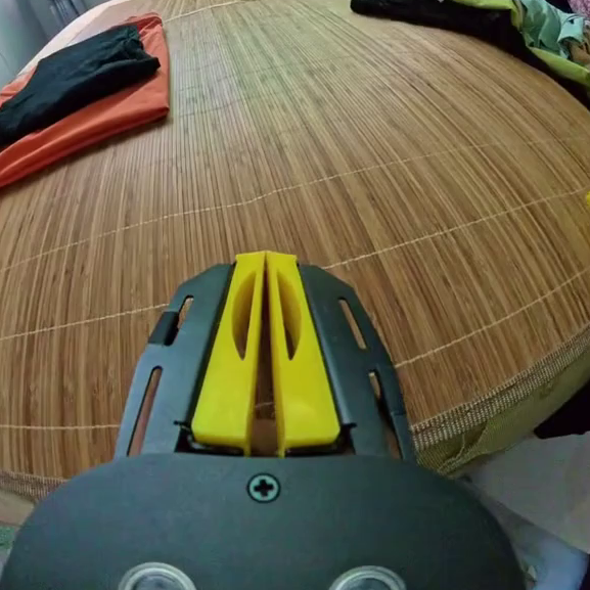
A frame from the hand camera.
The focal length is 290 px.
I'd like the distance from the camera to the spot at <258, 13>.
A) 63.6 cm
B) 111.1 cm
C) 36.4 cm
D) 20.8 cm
C
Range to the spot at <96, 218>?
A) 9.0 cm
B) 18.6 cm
B
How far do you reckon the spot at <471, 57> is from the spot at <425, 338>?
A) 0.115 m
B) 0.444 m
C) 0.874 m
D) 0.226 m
B
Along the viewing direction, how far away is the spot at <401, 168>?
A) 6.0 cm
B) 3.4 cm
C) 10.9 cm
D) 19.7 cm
D
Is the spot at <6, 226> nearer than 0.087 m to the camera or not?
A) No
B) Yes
A
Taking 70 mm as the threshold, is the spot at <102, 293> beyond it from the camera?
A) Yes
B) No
A
